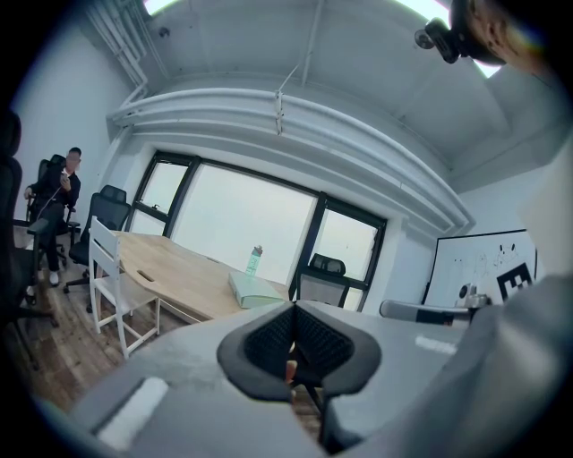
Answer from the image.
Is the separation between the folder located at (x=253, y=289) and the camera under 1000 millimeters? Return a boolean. True
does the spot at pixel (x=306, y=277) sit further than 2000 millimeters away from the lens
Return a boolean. False
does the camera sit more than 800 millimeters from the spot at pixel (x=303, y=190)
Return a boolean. True
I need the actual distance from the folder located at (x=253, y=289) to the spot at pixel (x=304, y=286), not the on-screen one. 567 millimeters
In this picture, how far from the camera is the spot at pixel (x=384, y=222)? 1493 millimeters
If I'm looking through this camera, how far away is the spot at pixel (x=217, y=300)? 528 millimeters
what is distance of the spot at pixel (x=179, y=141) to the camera 1206 millimeters
